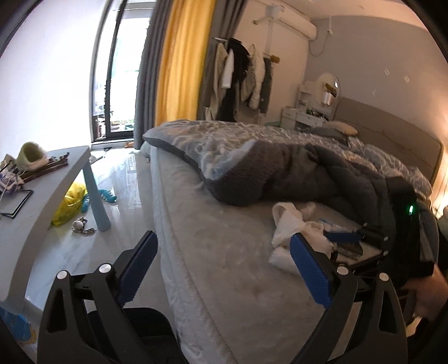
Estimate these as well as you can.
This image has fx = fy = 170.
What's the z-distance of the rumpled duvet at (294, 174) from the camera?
around 39.3 cm

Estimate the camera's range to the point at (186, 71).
around 150.3 cm

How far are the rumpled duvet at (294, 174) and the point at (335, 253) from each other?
around 21.2 cm

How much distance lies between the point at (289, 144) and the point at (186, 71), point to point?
around 159.0 cm

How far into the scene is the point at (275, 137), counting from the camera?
around 98.3 cm

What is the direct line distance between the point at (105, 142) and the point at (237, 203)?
around 209.2 cm

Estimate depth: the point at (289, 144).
around 50.3 cm

